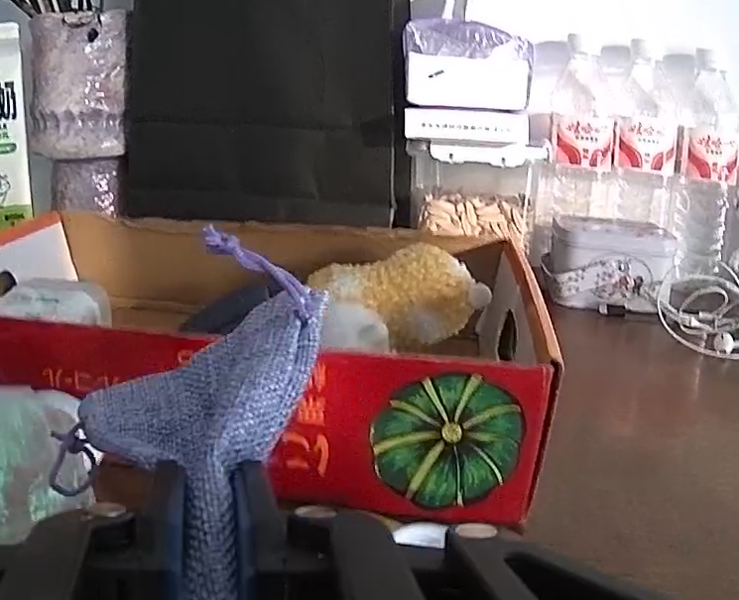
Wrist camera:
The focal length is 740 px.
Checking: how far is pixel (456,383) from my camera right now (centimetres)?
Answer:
27.4 centimetres
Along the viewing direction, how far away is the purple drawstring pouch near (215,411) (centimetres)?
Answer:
15.2 centimetres
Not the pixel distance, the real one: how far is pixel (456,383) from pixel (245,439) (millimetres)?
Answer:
142 millimetres
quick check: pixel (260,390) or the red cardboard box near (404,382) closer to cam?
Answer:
pixel (260,390)
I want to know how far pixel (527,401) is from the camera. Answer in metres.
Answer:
0.273 metres
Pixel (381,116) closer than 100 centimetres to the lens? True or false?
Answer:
true
